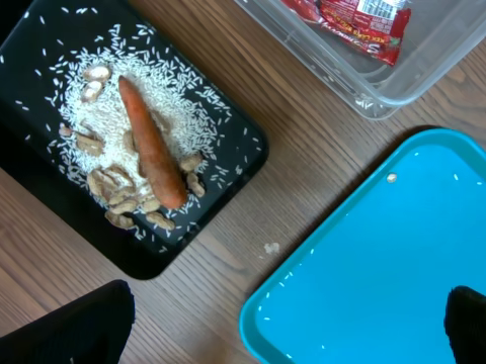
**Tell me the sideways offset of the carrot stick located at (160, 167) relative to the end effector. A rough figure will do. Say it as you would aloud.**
twelve centimetres to the left

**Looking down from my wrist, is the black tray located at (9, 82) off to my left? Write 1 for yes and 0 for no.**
1

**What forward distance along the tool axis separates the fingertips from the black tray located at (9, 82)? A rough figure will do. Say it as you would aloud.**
twenty-six centimetres

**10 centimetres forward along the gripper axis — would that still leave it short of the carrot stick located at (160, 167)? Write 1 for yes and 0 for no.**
1

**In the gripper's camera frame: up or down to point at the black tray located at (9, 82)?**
up

